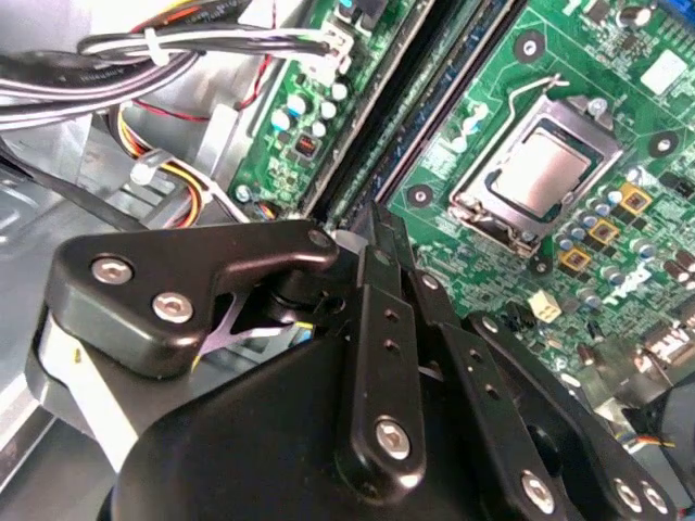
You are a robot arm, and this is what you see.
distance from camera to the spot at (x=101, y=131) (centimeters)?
I'd estimate 18 centimeters.
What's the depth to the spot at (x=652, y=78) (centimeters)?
I'd say 17 centimeters.
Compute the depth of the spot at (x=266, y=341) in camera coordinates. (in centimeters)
About 28 centimeters.
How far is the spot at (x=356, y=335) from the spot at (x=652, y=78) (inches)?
Looks like 7 inches.
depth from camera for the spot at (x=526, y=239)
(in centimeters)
It's 21 centimeters away.
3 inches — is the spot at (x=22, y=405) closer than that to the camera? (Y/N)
N
